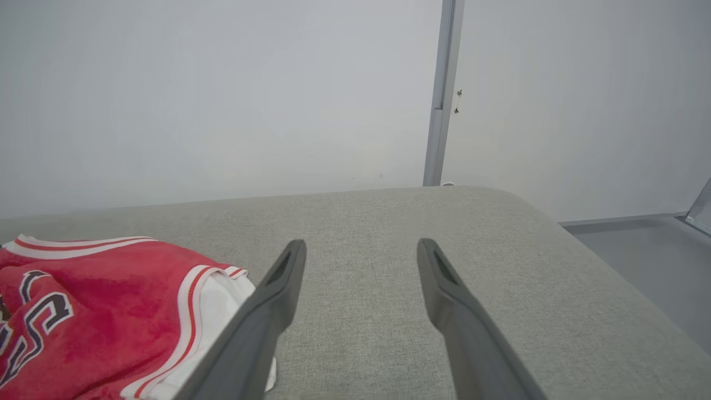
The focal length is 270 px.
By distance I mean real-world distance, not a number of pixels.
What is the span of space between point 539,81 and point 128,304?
809mm

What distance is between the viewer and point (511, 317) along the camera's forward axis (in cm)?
23.4

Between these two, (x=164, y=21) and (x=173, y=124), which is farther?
(x=173, y=124)

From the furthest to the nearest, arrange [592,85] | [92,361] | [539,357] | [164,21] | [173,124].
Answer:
[592,85], [173,124], [164,21], [539,357], [92,361]

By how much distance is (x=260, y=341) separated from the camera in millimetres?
69

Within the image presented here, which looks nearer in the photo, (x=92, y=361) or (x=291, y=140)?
(x=92, y=361)

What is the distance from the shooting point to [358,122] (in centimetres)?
57.4

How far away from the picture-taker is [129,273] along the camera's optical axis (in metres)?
0.21

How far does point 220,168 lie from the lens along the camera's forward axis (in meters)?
0.58

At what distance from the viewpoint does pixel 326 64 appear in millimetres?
514

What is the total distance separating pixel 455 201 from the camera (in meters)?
0.43

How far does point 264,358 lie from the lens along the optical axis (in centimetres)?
6.9

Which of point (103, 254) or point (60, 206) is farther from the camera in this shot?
point (60, 206)

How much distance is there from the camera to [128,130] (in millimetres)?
518

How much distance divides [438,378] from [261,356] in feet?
0.56

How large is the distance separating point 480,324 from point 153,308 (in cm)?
23.6

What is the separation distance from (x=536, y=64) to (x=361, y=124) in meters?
0.42

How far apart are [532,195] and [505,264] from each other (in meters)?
0.59

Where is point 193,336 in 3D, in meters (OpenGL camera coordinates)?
(-0.121, -0.103, -0.204)

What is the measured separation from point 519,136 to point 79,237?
867 millimetres

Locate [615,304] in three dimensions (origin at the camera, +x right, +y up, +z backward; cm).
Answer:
(24.4, -9.9, -24.6)

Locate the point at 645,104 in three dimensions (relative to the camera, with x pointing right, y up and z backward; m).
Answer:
(0.768, 0.248, -0.687)

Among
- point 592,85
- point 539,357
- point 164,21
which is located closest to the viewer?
point 539,357
